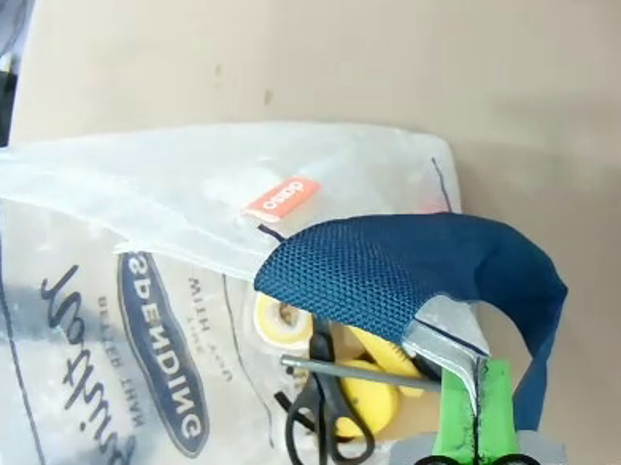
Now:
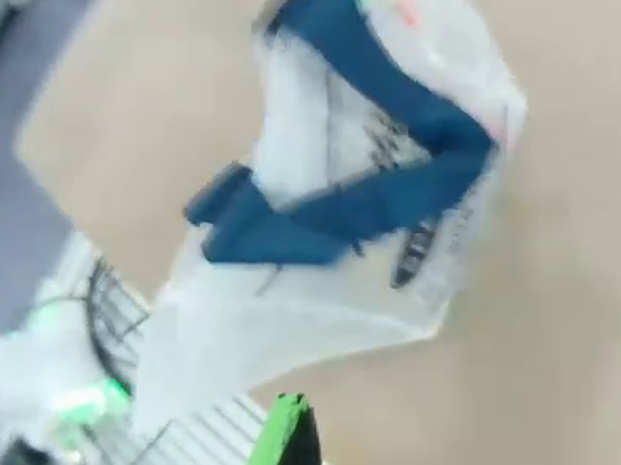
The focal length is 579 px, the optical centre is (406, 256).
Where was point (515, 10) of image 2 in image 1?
[382, 80]
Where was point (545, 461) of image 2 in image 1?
out of view
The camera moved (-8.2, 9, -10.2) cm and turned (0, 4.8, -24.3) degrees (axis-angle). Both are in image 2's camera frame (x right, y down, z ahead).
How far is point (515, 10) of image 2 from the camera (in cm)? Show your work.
Same point in image 1: (382, 80)
Lens distortion: too large to triangulate
Depth by eye ≈ 42.4 cm
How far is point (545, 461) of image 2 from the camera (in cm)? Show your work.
Same point in image 1: out of view, so can't triangulate
Depth by eye ≈ 43.1 cm
